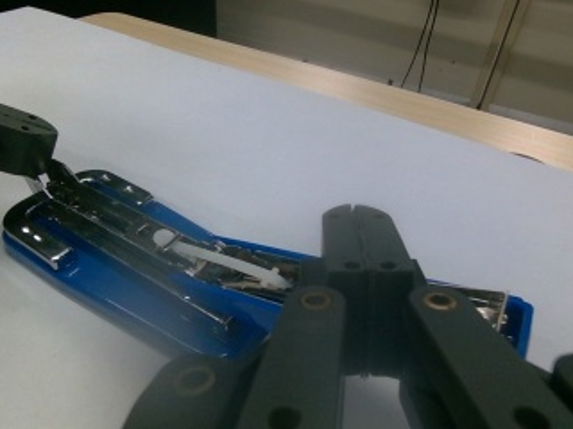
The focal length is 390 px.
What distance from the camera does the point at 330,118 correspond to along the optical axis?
285 mm

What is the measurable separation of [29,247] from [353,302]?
15.4cm

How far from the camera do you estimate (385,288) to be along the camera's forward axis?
75 mm

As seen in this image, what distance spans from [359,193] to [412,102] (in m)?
0.181

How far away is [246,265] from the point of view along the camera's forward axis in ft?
0.459

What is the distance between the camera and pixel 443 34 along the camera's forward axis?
3.947ft

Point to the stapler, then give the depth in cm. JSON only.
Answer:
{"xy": [131, 269], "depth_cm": 15.7}

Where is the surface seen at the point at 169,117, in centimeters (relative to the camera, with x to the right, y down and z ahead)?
(-8.3, -7.0, 28.5)

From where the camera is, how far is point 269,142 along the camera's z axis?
0.261 metres

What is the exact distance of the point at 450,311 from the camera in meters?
0.061

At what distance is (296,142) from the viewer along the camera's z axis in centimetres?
26.2

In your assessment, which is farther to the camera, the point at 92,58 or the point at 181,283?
the point at 92,58

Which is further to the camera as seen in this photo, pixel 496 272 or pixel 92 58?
pixel 92 58

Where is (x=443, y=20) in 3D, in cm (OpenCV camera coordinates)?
(49.3, -61.2, 118.1)

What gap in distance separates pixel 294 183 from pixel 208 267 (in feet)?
0.329

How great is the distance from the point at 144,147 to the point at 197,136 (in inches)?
1.35

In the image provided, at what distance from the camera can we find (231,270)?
0.462 feet

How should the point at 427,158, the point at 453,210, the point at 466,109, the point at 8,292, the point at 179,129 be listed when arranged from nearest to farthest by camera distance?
the point at 8,292 < the point at 453,210 < the point at 427,158 < the point at 179,129 < the point at 466,109
